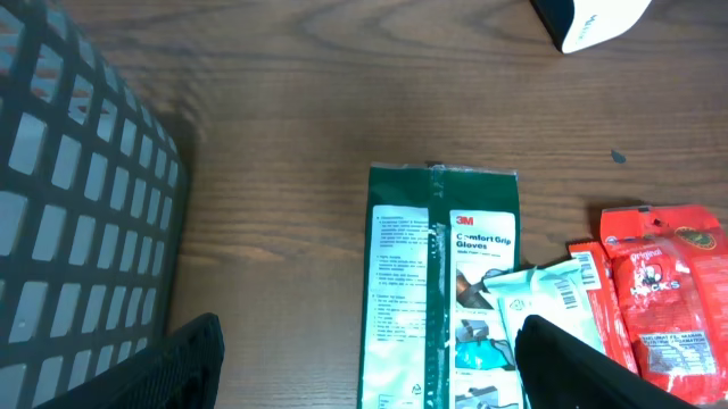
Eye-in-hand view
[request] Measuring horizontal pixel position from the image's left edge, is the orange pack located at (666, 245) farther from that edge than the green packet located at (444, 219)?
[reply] yes
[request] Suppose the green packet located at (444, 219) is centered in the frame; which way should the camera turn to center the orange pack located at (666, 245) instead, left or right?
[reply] right
